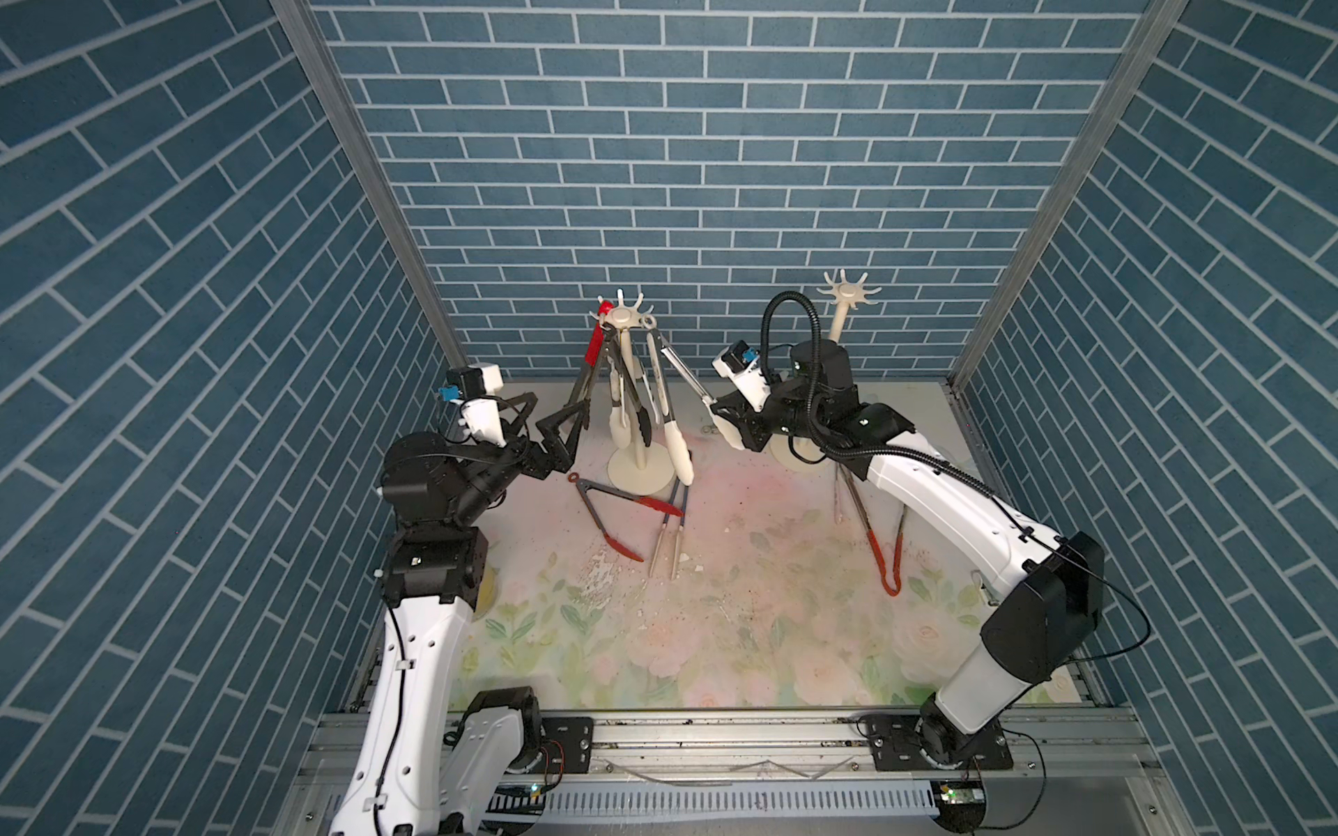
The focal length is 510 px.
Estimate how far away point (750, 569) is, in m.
0.933
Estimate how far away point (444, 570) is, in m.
0.488
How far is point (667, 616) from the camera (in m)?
0.876
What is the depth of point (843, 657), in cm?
83.7
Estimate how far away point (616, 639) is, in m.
0.853
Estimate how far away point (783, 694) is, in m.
0.797
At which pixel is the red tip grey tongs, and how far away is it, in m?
(660, 506), 1.002 m
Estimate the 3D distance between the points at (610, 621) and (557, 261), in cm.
69.4
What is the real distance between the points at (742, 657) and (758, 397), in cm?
44.3
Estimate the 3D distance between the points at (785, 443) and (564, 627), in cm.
49.5
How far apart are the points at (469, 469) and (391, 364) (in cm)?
54.8
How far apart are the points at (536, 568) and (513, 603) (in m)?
0.071
